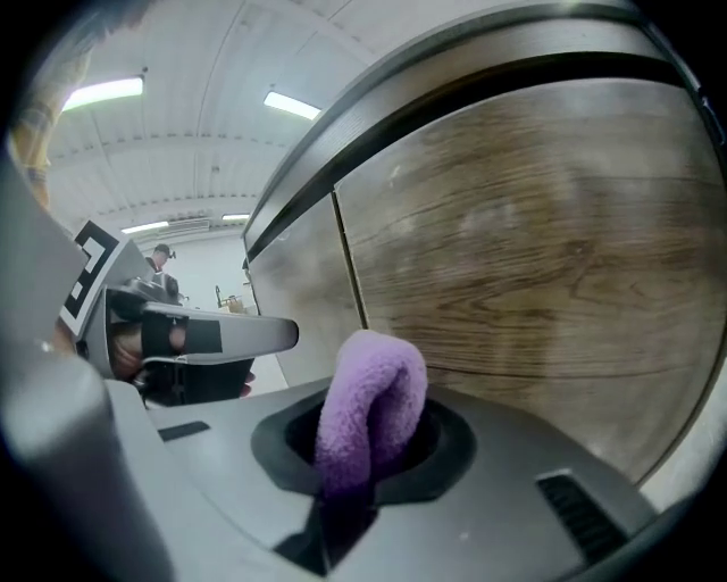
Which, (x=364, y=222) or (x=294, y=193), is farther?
(x=294, y=193)

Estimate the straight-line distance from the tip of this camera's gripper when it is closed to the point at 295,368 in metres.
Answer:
0.327

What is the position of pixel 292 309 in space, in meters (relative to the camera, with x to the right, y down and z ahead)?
(-0.132, 0.032, 0.289)

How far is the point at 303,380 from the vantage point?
349mm

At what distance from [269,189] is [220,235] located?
5.205 metres

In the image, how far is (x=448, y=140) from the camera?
8.9cm

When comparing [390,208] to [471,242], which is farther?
[390,208]

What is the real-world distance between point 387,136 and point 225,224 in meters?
5.494

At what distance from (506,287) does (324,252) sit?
0.181m

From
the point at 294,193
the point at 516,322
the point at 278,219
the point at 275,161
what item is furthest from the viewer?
the point at 275,161

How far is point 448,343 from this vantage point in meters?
0.127

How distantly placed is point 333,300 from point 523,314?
18.6 centimetres

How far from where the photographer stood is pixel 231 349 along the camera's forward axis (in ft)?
0.287

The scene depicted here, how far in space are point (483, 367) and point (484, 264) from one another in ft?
0.259

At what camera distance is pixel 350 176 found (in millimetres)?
149

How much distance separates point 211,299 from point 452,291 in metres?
5.244

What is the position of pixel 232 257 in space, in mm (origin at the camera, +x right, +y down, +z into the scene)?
(-3622, -921, 3870)

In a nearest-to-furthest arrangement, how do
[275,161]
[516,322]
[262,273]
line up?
[516,322]
[262,273]
[275,161]

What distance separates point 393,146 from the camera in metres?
0.114

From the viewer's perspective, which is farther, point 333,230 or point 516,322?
point 333,230

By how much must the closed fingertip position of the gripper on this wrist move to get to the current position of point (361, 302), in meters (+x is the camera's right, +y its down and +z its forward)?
(0.001, -0.041, 0.072)

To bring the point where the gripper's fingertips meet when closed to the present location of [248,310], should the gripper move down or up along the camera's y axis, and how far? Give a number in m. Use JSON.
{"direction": "down", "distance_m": 0.416}

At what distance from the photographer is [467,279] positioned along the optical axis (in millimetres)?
108

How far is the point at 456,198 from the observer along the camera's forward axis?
9.9cm

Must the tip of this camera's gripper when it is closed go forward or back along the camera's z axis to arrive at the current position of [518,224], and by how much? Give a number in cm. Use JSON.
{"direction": "back", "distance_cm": 2.7}

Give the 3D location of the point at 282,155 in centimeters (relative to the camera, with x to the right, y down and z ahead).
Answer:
(-137.7, -221.9, 218.1)

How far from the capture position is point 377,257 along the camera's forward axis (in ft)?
0.500
